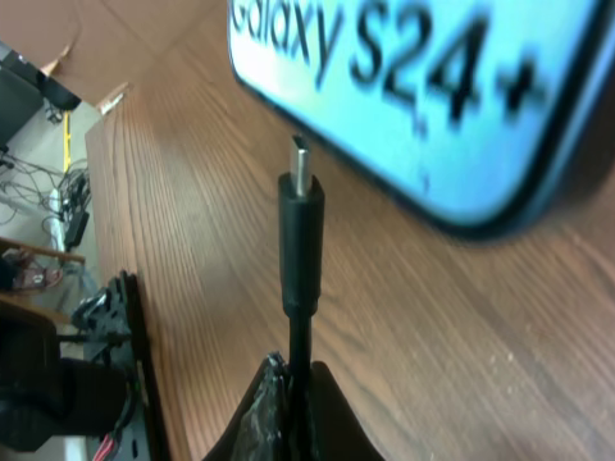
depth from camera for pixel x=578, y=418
Depth: 9.2 in.
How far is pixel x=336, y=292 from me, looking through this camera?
I'd say 13.8 in.
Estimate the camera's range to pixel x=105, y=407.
Estimated at 14.0 in.
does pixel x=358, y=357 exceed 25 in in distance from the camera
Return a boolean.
False
